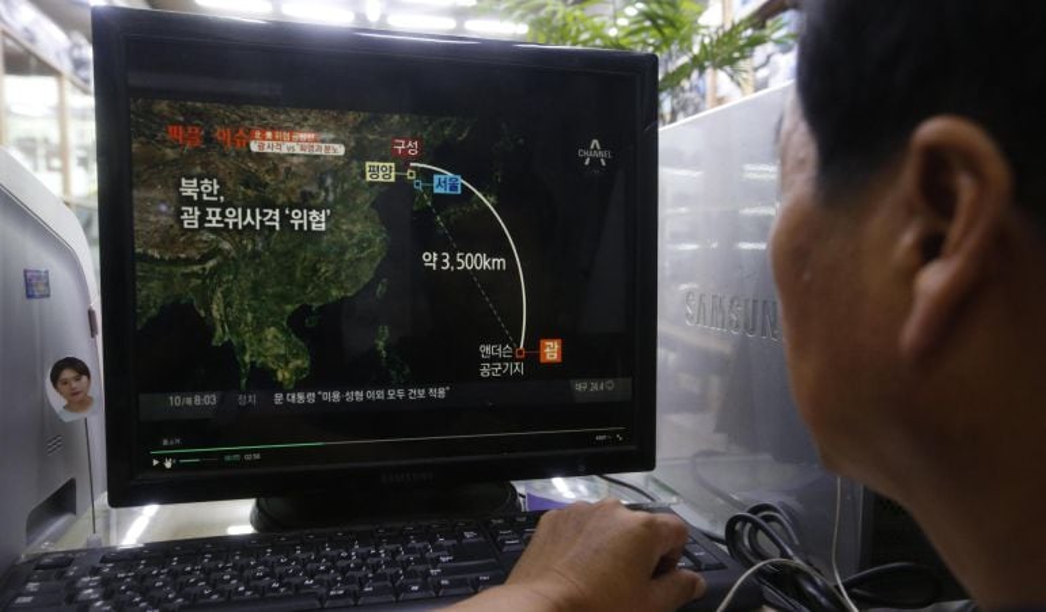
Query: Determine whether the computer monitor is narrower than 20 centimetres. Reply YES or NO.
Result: NO
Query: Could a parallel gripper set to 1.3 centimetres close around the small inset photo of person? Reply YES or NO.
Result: NO
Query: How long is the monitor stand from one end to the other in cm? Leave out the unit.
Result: 18.9
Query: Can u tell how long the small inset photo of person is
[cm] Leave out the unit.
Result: 4.2
